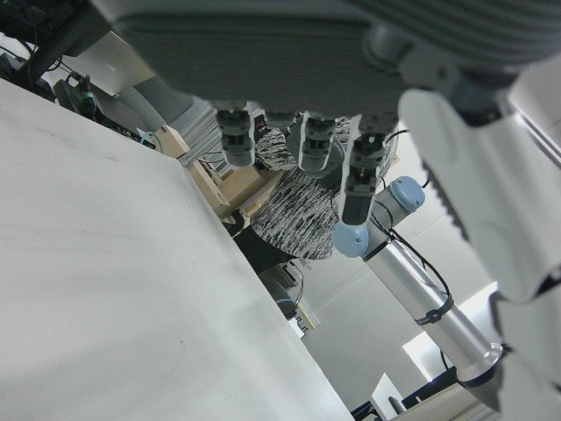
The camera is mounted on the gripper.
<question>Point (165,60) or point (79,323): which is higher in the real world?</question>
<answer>point (165,60)</answer>
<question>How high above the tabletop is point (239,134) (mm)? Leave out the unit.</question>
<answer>349</answer>
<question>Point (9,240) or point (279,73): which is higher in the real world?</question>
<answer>point (279,73)</answer>
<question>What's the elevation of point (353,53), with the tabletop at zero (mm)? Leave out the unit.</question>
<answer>391</answer>
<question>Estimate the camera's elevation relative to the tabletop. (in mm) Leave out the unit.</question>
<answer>370</answer>
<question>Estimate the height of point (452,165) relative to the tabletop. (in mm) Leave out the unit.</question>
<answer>392</answer>
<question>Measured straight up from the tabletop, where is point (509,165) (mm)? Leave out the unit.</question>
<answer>399</answer>
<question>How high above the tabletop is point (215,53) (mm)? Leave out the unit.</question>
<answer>368</answer>
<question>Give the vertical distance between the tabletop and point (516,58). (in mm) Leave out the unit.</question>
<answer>407</answer>
